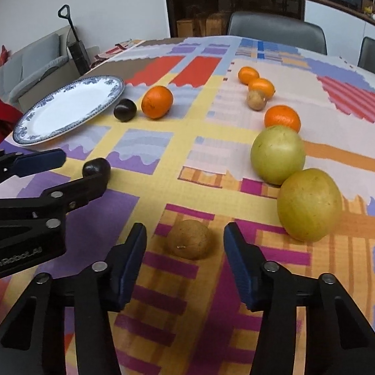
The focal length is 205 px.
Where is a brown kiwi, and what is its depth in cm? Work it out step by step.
Position in the image: (188, 239)
Opposite edges: (168, 233), (210, 244)
Apparent size = √((210 - 168)² + (244 - 233)²) = 43 px
Physical size ≈ 2.7 cm
Distance = focal length · physical size / apparent size = 205 · 2.7 / 43 = 12.9 cm
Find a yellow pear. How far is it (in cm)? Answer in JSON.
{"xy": [308, 204], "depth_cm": 10.7}
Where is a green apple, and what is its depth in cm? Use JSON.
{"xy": [277, 153], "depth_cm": 14.4}
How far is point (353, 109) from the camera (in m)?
0.246
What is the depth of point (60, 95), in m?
0.342
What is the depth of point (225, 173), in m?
0.179
